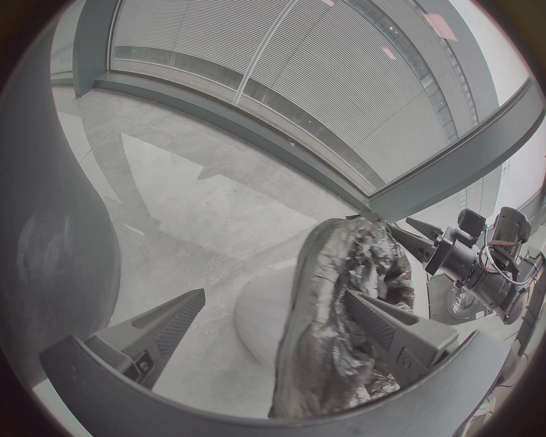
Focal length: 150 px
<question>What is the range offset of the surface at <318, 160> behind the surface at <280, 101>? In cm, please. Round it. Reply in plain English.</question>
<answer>The surface at <318, 160> sits deeper in the scene than the surface at <280, 101>, by 16 cm.</answer>
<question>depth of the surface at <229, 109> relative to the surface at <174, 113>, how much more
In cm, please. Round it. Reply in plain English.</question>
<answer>Depth-wise, the surface at <229, 109> exceeds the surface at <174, 113> by 7 cm.</answer>
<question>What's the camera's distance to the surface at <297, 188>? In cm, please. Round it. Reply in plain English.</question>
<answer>The surface at <297, 188> is at a depth of 49 cm.</answer>
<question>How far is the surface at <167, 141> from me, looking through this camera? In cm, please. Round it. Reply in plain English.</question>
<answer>The estimated depth of the surface at <167, 141> from the camera is 31 cm.</answer>
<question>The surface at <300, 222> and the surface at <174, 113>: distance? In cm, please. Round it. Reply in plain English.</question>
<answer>The segment joining the surface at <300, 222> and the surface at <174, 113> has a length of 54 cm.</answer>
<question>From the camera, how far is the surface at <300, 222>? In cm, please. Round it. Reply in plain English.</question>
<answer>The surface at <300, 222> has a depth from the camera of 44 cm.</answer>
